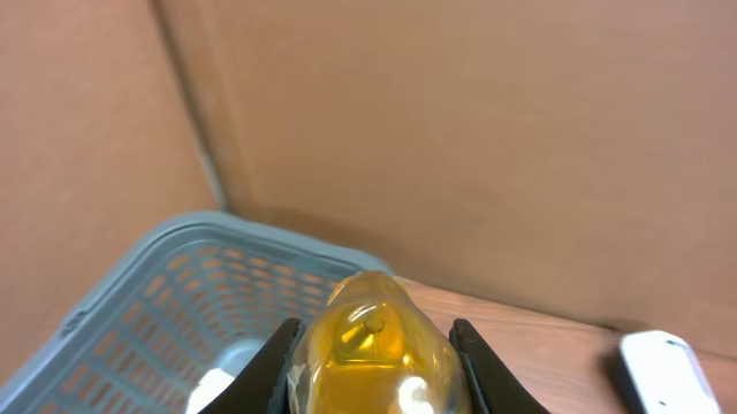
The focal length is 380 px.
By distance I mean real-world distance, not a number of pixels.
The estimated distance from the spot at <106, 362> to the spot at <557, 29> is 0.575 meters.
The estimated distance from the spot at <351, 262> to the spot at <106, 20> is 0.454 meters.
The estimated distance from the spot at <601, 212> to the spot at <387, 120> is 0.315 meters.
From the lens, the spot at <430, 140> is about 0.512 meters away.
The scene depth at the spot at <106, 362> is 0.383 meters.
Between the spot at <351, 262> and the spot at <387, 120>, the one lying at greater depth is the spot at <387, 120>.
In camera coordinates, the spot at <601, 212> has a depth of 0.500 meters.
